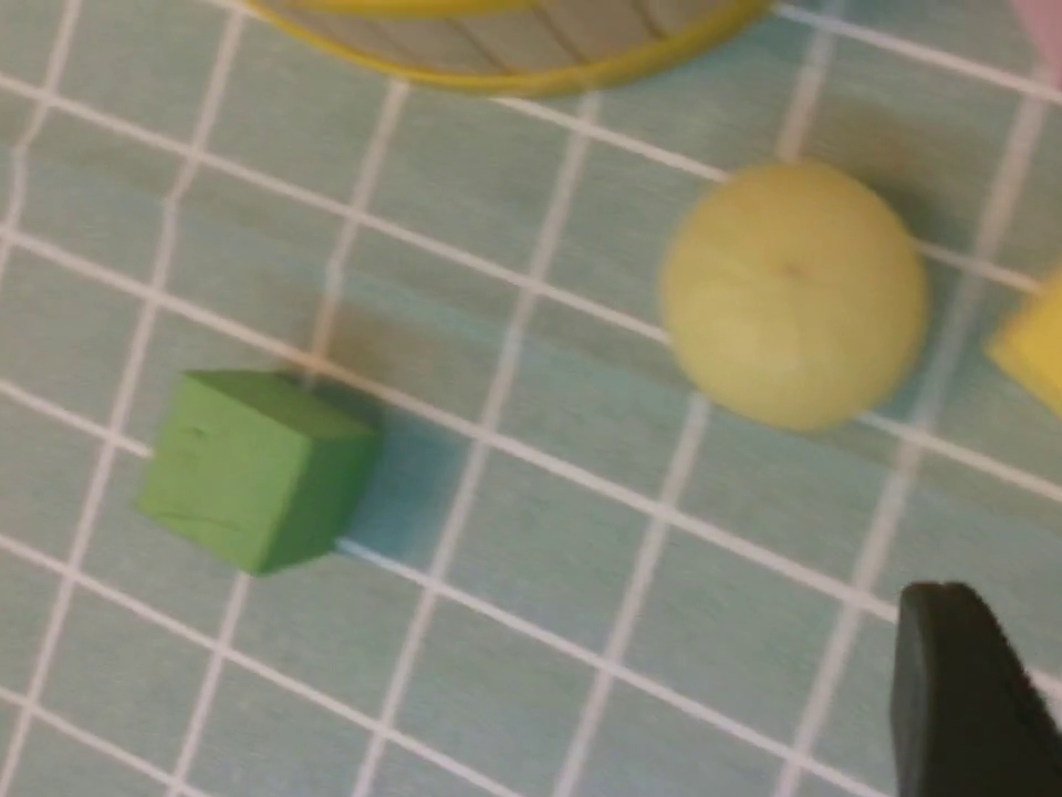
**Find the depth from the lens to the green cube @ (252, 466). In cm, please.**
22.8

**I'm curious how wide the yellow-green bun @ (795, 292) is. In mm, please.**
58

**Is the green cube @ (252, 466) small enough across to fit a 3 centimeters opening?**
no

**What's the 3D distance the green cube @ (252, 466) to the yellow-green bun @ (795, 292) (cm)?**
12.8

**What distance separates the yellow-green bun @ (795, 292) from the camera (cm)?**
20.0

